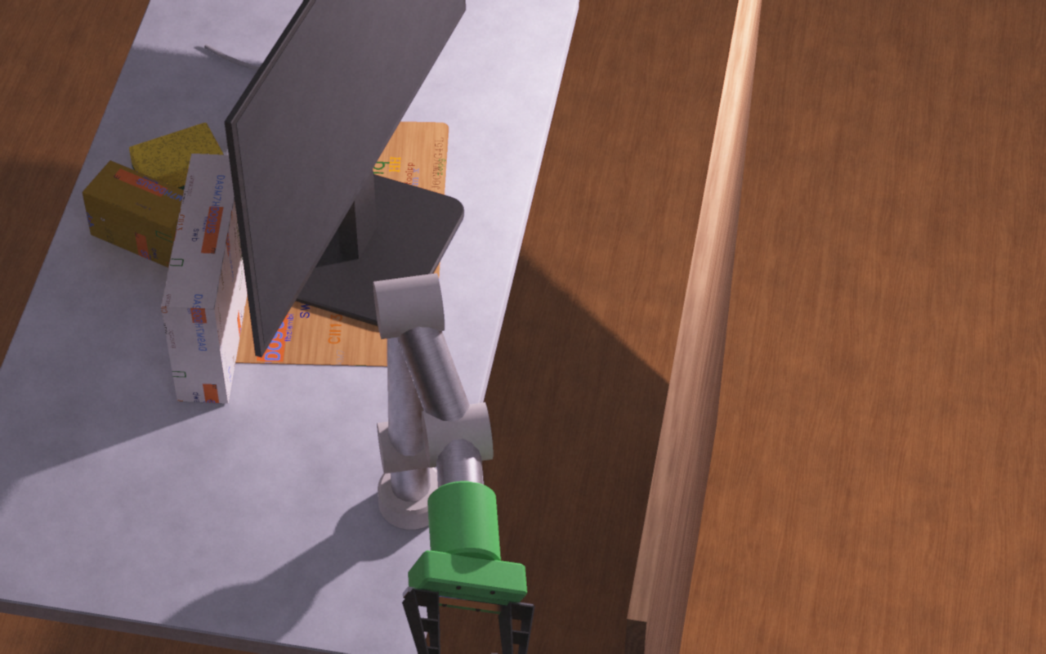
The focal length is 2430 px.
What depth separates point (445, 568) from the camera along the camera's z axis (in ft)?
7.32

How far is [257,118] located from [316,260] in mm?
336

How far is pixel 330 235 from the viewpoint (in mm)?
2777

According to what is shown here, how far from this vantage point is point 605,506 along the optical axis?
12.585 feet

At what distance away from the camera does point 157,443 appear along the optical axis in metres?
2.77

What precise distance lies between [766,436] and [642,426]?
20.0 centimetres

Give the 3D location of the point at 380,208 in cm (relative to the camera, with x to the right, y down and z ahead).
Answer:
(-17.6, -14.5, 298.6)

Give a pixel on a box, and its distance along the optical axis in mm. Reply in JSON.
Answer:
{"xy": [133, 212], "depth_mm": 2891}

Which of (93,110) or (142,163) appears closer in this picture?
(142,163)

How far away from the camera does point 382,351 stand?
2.85 meters

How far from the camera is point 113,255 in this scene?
295.3cm

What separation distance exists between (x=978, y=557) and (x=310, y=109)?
63.90 inches

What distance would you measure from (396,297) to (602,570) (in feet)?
5.01

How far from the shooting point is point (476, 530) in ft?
7.41

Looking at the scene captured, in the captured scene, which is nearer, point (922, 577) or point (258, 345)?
point (258, 345)

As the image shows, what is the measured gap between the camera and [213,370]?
275.9 cm

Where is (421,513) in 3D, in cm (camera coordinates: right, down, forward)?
(-11.2, 20.6, 267.3)

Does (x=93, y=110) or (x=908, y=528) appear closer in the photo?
(x=908, y=528)
